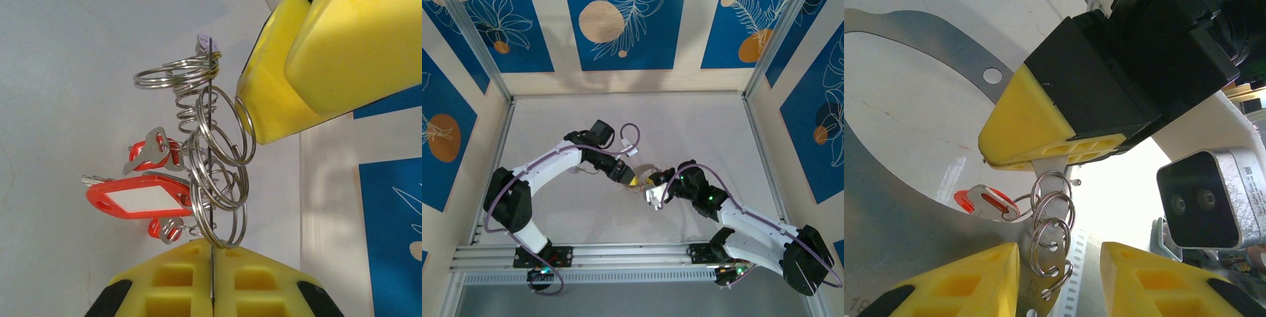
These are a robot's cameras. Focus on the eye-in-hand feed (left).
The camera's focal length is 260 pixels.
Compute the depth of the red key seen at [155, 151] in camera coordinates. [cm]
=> Its depth is about 13.4 cm.
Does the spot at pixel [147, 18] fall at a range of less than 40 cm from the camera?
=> yes
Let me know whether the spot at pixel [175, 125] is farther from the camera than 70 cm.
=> no
